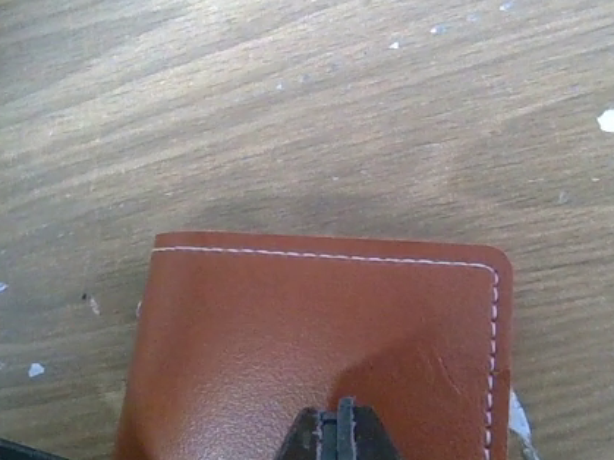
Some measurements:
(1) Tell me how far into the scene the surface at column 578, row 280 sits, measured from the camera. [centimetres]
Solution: 10.9
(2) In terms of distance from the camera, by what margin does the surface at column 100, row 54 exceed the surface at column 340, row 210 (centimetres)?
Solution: 3.3
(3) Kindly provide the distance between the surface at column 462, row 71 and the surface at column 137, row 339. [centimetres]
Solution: 9.2
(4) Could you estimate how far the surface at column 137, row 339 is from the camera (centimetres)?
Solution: 11.9
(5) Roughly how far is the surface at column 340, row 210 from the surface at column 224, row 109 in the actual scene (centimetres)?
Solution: 4.1
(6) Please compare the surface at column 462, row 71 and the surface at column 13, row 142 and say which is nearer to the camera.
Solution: surface at column 462, row 71
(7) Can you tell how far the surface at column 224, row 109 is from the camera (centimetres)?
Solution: 14.4
